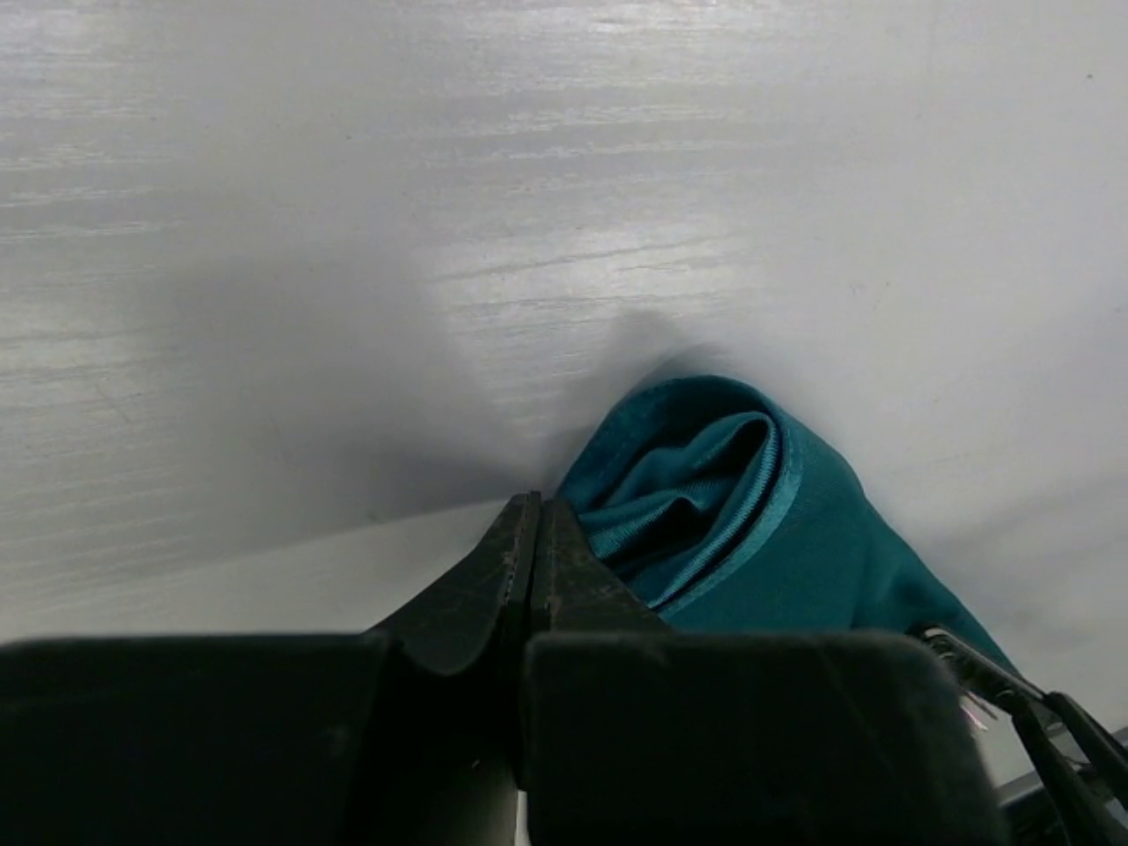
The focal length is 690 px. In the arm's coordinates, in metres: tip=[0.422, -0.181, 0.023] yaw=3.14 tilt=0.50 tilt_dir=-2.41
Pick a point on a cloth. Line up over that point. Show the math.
Cloth: pixel (714, 503)
Going straight down, the gripper lands at: (528, 486)
Error right in the image ≈ 0.032 m
Error up in the image ≈ 0.004 m
Image right, in the arm's axes = (cos(yaw), sin(yaw)) = (cos(3.14), sin(3.14)) = (-1.000, 0.002)
Image up, in the arm's axes = (-sin(yaw), cos(yaw)) = (-0.002, -1.000)
Move = error right * image right + error up * image up = 0.032 * (-1.000, 0.002) + 0.004 * (-0.002, -1.000) = (-0.032, -0.004) m
Goal = tip + move = (0.422, -0.181) + (-0.032, -0.004) = (0.390, -0.185) m
Distance to move = sqrt((-0.032)^2 + (-0.004)^2) = 0.032 m
Lined up before moving (within 0.02 m)? 0.032 >= 0.02, so no
